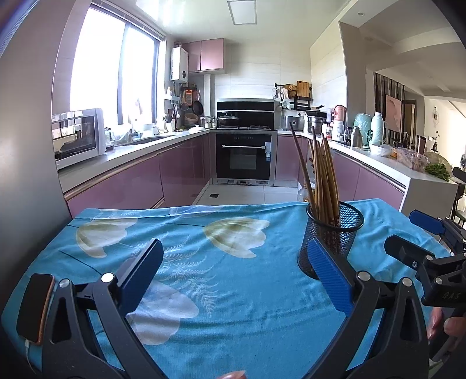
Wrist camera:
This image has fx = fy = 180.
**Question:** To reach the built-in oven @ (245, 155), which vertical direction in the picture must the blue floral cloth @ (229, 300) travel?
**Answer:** up

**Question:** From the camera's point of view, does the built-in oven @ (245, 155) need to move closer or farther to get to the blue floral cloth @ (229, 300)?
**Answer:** closer

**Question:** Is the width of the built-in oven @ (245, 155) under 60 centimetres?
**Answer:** no

